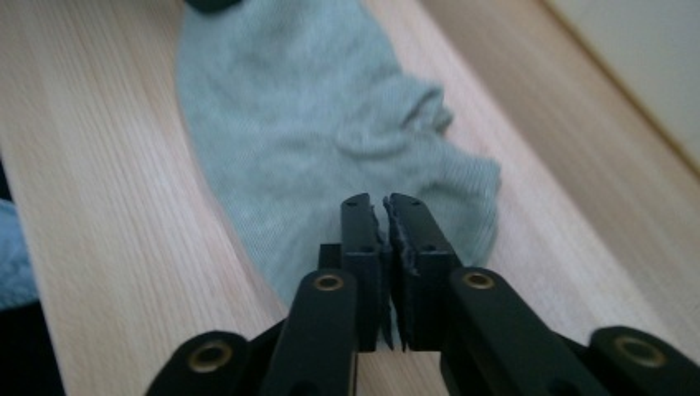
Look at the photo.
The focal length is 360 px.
Operator: Give me the direct distance from the sock at x=314, y=124 to pixel x=699, y=136.
[1] 0.127 m
[2] 0.074 m
Robot: 1
Operator: How far is pixel x=263, y=32 located from pixel x=215, y=320?
[1] 0.103 m
[2] 0.207 m
[3] 0.051 m
Robot: 1
Operator: Give the depth of the sock at x=314, y=124 relative to the camera.
[1] 0.260 m
[2] 0.567 m
[3] 0.119 m
[4] 0.055 m
Robot: 3
Operator: Farther one, pixel x=458, y=302 or pixel x=126, y=141?
[1] pixel x=126, y=141
[2] pixel x=458, y=302
Robot: 1
